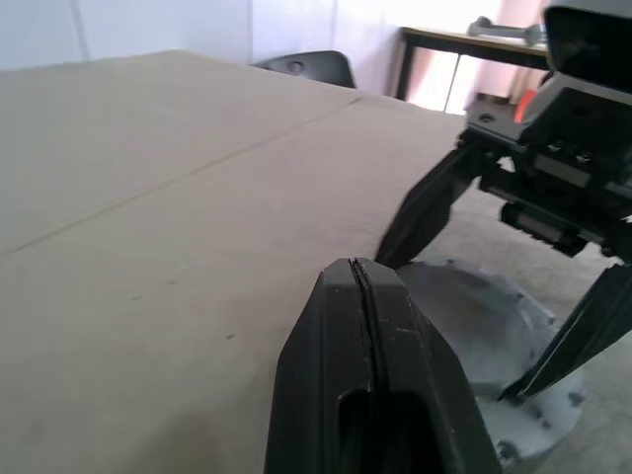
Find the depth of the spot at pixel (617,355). 18.2 cm
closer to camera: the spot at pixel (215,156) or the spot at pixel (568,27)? the spot at pixel (568,27)
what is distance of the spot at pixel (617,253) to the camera 14.3 cm
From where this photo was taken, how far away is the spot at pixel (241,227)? 24.3 cm
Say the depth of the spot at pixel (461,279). 16.7 cm
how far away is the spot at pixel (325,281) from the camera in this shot 7.9 cm
